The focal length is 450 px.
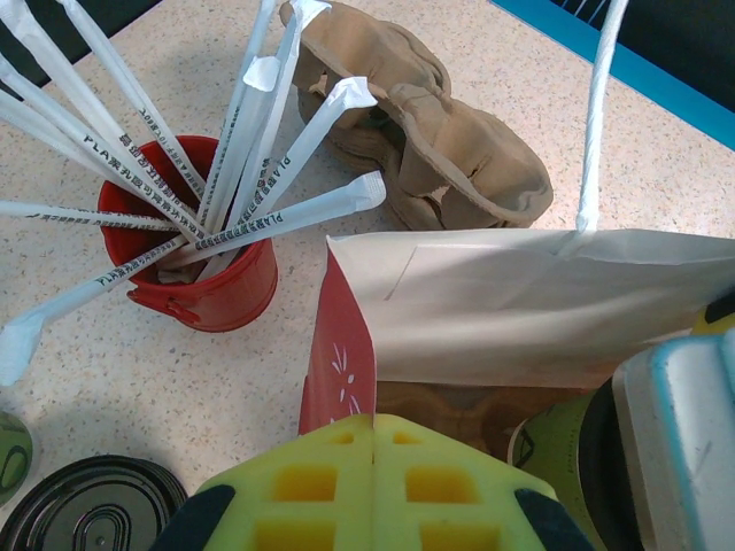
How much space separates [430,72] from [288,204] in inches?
6.15

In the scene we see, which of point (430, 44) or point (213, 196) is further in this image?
point (430, 44)

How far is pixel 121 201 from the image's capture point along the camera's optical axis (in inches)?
10.03

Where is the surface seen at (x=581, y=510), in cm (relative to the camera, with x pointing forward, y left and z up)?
(15.9, -7.7, -8.5)

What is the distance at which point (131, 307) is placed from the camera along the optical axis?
340mm

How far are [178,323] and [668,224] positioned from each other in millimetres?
458

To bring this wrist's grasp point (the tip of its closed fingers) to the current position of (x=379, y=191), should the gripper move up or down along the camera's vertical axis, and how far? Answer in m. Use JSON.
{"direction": "up", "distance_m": 0.070}

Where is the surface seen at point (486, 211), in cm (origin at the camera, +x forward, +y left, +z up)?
(25.3, -6.7, 3.6)

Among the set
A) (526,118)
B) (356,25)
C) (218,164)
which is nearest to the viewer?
(218,164)

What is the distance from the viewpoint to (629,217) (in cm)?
43.0

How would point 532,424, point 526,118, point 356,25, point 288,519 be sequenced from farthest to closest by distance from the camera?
point 526,118 → point 356,25 → point 532,424 → point 288,519

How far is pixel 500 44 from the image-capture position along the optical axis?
19.21 inches

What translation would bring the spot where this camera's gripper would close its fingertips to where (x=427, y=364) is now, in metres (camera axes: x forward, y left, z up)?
(0.169, -0.034, -0.018)

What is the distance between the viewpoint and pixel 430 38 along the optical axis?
1.566ft

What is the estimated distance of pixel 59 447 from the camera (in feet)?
0.992

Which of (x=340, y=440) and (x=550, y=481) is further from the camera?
(x=550, y=481)

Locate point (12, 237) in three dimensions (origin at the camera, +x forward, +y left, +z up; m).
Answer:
(0.347, 0.279, 0.030)

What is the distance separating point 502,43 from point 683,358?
50.6 cm

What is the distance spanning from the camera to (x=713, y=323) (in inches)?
5.71

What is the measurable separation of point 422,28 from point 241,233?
360 mm

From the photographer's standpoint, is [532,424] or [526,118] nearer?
[532,424]

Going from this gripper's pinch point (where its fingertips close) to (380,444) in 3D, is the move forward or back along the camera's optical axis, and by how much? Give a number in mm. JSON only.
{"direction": "back", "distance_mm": 17}

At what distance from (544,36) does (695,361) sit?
1.762 ft

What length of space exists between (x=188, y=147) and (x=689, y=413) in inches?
10.85

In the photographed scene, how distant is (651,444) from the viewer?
7.6cm

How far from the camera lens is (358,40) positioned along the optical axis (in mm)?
336

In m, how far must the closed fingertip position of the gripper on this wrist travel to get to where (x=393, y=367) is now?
0.178
